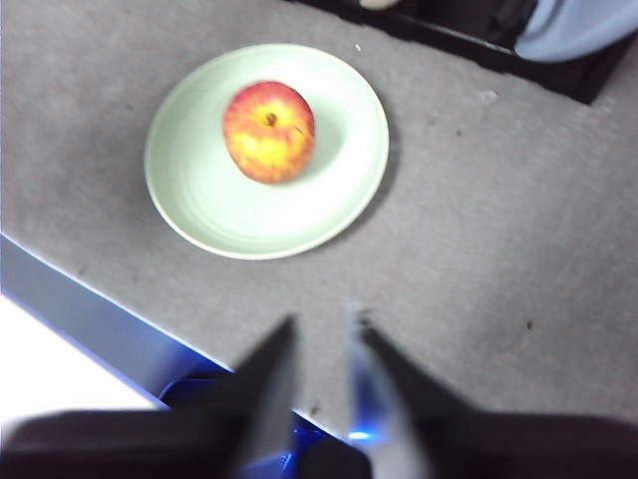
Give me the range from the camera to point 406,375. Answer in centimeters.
approx. 9.3 centimeters
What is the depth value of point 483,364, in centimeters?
approx. 31.7 centimeters
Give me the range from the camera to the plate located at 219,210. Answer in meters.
approx. 0.373 meters
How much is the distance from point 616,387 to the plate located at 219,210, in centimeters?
approx. 31.8 centimeters
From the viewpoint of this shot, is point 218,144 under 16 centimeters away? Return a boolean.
false
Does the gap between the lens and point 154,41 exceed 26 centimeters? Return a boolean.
true
